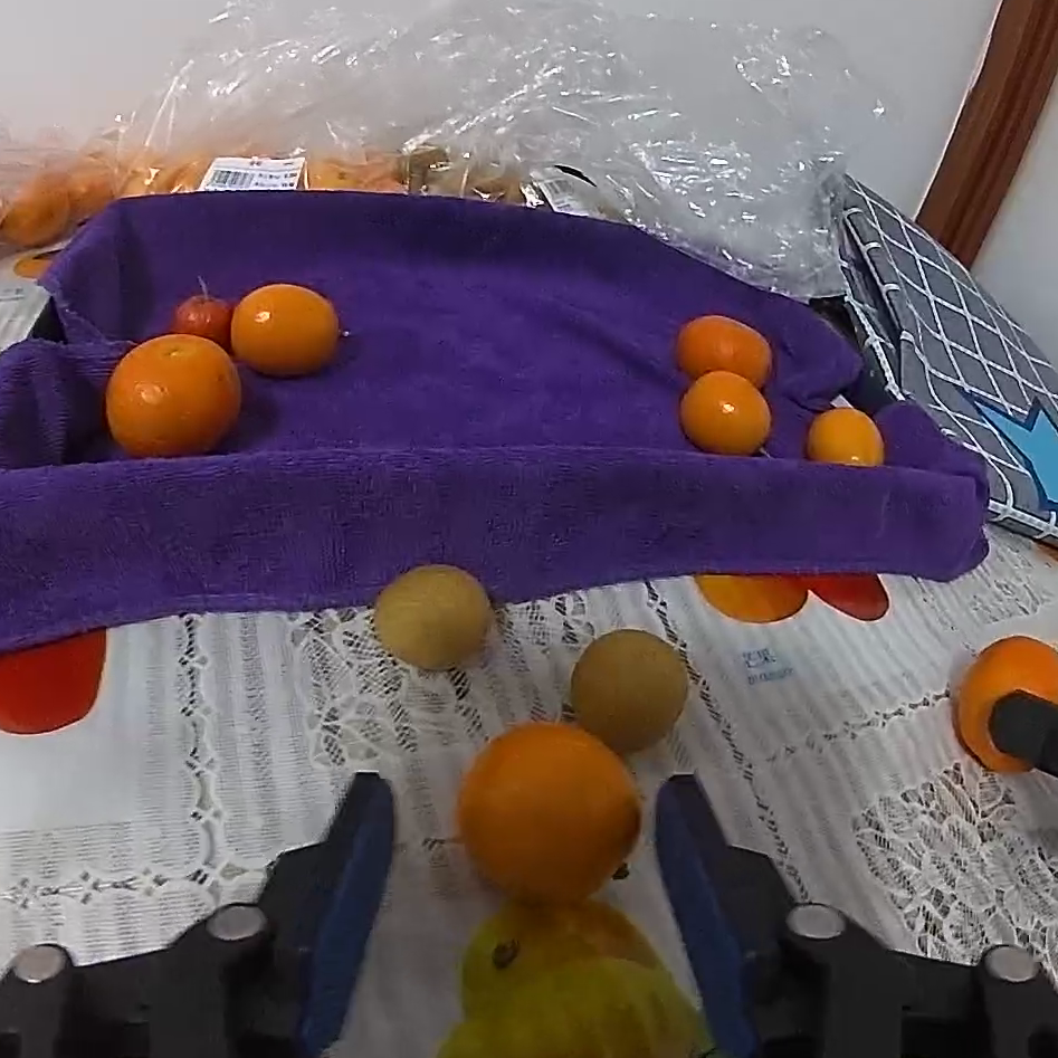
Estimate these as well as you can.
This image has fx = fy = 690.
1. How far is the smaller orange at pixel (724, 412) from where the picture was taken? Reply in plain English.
Maybe 22.6 cm.
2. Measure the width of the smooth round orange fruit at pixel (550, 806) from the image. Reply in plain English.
Something like 3.2 cm.
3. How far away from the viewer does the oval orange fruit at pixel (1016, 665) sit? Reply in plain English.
It's 16.9 cm away.
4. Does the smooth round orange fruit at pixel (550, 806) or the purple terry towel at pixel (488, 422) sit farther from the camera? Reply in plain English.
The purple terry towel is farther.
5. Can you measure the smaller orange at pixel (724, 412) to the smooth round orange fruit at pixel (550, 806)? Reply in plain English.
Approximately 16.7 cm.
